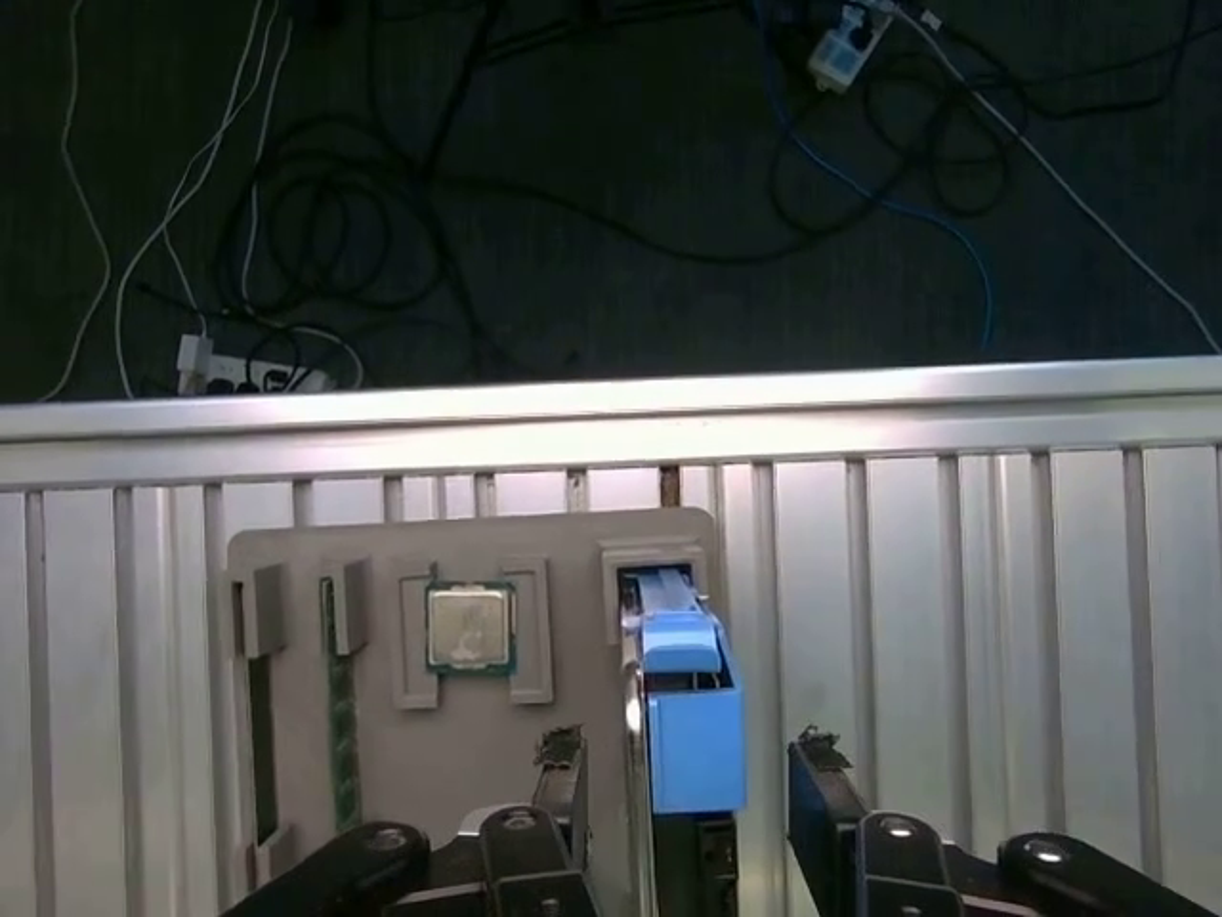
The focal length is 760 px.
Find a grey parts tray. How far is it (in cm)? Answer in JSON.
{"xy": [417, 650], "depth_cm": 30.6}
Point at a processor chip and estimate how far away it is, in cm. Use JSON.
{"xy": [468, 612], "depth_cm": 30.3}
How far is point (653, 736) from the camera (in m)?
0.163
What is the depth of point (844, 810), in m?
0.115
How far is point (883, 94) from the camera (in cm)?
114.2
